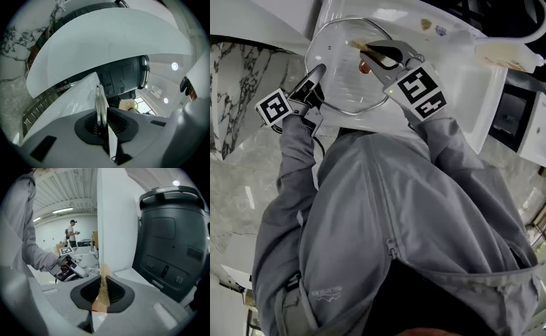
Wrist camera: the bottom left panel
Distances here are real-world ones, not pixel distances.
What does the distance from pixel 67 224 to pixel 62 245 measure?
4.886ft

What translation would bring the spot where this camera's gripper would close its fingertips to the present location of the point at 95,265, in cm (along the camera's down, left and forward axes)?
(14.9, 11.6, 53.6)

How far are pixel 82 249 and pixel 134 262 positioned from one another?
88.9 cm

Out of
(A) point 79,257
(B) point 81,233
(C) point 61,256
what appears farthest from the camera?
(B) point 81,233

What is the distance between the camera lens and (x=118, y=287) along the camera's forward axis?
0.216 feet

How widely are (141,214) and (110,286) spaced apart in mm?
529

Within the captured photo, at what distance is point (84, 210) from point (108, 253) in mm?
3728

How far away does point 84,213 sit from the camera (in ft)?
9.22

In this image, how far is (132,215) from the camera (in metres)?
0.25

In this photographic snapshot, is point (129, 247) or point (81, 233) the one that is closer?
point (129, 247)

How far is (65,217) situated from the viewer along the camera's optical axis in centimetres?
253.5

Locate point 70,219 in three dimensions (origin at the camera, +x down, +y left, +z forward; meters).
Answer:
(-2.198, 2.375, 2.747)

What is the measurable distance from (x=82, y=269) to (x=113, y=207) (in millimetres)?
341

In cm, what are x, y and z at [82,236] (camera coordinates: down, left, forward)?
(-100.4, 152.1, 320.0)

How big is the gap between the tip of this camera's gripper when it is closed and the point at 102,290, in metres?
0.04

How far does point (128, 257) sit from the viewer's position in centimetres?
33.1

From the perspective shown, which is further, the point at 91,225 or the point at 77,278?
the point at 91,225

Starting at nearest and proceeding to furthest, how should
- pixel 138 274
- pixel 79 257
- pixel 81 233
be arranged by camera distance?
pixel 138 274 → pixel 79 257 → pixel 81 233

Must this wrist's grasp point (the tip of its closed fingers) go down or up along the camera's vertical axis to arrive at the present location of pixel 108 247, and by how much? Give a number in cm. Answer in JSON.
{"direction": "up", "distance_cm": 7.2}

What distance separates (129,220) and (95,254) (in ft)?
1.59

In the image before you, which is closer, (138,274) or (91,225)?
(138,274)

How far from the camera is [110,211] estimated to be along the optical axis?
217 millimetres

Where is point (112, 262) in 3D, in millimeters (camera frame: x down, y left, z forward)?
(75, -55, 310)

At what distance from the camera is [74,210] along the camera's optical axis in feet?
7.82

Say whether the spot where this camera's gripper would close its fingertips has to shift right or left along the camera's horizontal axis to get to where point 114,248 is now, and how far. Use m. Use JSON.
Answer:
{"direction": "right", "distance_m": 0.066}

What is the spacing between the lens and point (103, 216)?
21.9 cm

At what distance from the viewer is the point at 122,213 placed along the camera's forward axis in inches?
9.25
